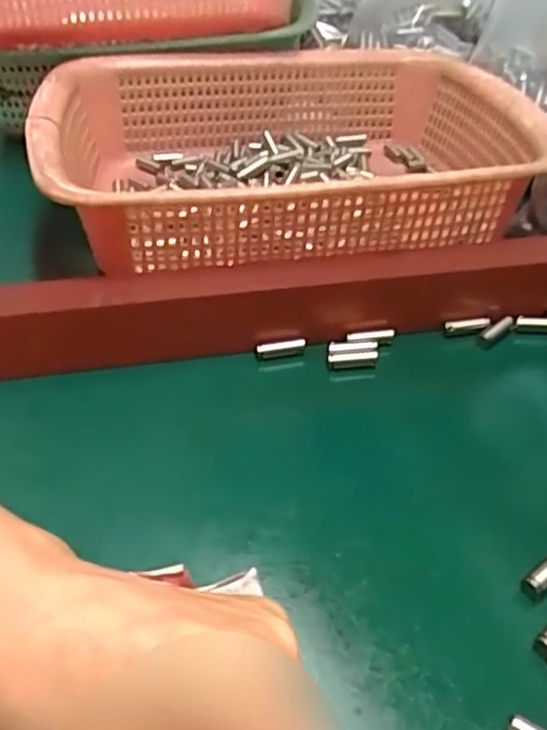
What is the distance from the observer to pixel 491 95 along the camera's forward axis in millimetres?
443

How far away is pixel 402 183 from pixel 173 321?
13.4cm

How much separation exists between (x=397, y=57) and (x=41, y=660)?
479mm

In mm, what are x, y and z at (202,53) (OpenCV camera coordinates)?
(-51, -226, 482)

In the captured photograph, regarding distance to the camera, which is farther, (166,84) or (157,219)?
(166,84)

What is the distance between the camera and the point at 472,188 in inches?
13.93

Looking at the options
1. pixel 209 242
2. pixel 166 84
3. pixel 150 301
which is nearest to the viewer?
pixel 150 301

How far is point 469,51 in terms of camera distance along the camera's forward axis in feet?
1.68

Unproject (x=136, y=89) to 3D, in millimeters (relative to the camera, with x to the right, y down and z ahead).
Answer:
(-97, -196, 473)

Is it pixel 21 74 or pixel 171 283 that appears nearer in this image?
pixel 171 283

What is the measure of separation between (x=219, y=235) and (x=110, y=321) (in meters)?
0.07

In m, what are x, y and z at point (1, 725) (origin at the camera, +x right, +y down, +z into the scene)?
(-0.063, 0.083, 0.156)

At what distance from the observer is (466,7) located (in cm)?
49.3

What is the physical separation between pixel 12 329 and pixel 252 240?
0.13m

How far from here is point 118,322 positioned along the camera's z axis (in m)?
0.32

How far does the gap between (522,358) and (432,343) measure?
57 mm

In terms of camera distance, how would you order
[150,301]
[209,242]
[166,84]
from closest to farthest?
[150,301]
[209,242]
[166,84]

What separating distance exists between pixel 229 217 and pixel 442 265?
0.11 metres

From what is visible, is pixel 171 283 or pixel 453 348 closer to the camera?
pixel 171 283

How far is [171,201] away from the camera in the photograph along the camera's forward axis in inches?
12.45

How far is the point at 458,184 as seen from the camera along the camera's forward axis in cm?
34.6

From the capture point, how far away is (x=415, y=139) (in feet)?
1.72

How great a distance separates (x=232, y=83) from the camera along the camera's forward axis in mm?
486
